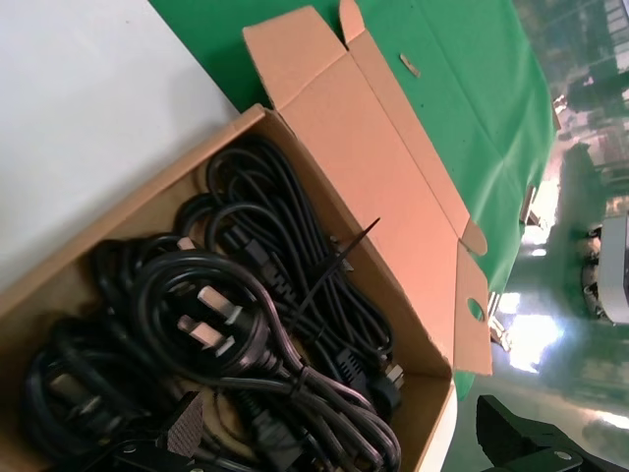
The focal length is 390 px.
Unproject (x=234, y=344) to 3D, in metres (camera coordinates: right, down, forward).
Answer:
(-0.038, 0.049, 0.178)

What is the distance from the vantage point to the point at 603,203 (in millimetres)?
3508

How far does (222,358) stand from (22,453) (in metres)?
0.10

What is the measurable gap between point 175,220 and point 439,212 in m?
0.28

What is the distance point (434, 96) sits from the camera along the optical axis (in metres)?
0.44

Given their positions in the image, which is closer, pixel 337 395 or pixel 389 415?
pixel 337 395

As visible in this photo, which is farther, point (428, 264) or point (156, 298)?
point (428, 264)

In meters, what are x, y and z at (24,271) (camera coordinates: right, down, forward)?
(-0.139, 0.016, 0.181)

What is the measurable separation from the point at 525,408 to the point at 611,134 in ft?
10.64

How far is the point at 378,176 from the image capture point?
0.34 m

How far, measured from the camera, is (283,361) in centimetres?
21.0

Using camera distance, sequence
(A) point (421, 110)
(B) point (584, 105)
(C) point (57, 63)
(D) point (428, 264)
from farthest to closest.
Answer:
(B) point (584, 105) > (A) point (421, 110) > (D) point (428, 264) > (C) point (57, 63)

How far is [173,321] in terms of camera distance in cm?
18.1

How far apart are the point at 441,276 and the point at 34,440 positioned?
0.32 m

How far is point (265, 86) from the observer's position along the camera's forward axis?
22.4 cm

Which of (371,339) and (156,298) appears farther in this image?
(371,339)

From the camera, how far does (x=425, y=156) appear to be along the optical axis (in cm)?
40.7

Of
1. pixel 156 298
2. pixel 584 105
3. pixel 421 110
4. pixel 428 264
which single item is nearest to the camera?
pixel 156 298

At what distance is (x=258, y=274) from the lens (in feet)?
0.78

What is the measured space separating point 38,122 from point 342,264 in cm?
18.8

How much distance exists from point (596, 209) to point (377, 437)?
156.37 inches

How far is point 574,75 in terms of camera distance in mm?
3419

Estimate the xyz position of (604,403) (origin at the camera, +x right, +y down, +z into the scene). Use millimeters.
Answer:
(2272, 1302, 3001)
